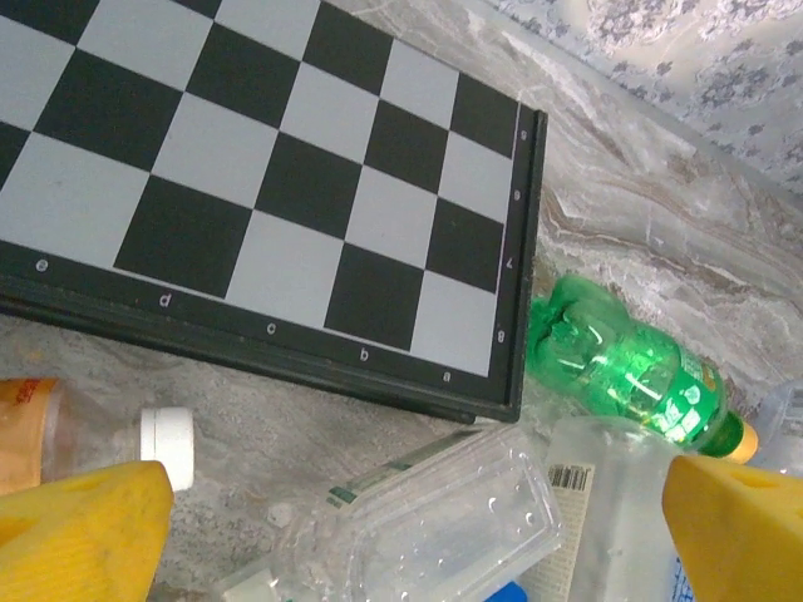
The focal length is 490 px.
1. What is the remaining forward travel for the fingers to reach the orange label at (25, 433)?
(a) 1.9 cm
(b) 4.0 cm
b
2. How far am I from the green bottle at (627, 378), measured at the fingertips?
(a) 81.1 cm
(b) 19.0 cm
(c) 39.3 cm
(d) 9.2 cm
b
3. Horizontal alignment with the orange label at (25, 433) requires moving which way, left or right?
(a) right
(b) left
b
